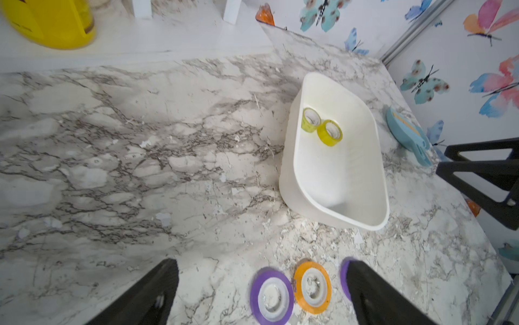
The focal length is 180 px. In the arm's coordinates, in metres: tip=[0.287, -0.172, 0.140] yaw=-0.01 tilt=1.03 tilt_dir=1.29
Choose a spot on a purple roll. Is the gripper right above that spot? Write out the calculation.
Purple roll: pixel (272, 314)
Going straight down, the gripper lands at: (214, 270)
Error right in the picture: about 0.069 m
Error up in the picture: about -0.039 m
Picture right, in the arm's axes = (cos(yaw), sin(yaw)) = (cos(-0.01), sin(-0.01)) = (1.000, -0.010)
Picture up, in the arm's axes = (-sin(yaw), cos(yaw)) = (0.010, 1.000)
Move = error right * picture right + error up * picture up = 0.069 * (1.000, -0.010) + (-0.039) * (0.010, 1.000) = (0.069, -0.040) m
New position = tip + move = (0.287, -0.172) + (0.069, -0.040) = (0.356, -0.212) m
Distance to move = sqrt(0.069^2 + (-0.040)^2) = 0.080 m
Lined up (within 0.02 m)? 0.080 >= 0.02, so no
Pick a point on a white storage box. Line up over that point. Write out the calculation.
White storage box: pixel (332, 179)
Going straight down, the gripper lands at: (214, 270)
Error right in the picture: about 0.187 m
Error up in the picture: about 0.131 m
Picture right, in the arm's axes = (cos(yaw), sin(yaw)) = (cos(-0.01), sin(-0.01)) = (1.000, -0.010)
Picture up, in the arm's axes = (-sin(yaw), cos(yaw)) = (0.010, 1.000)
Move = error right * picture right + error up * picture up = 0.187 * (1.000, -0.010) + 0.131 * (0.010, 1.000) = (0.188, 0.129) m
New position = tip + move = (0.287, -0.172) + (0.188, 0.129) = (0.475, -0.043) m
Distance to move = sqrt(0.188^2 + 0.129^2) = 0.228 m
Lined up before moving (within 0.02 m)? 0.228 >= 0.02, so no
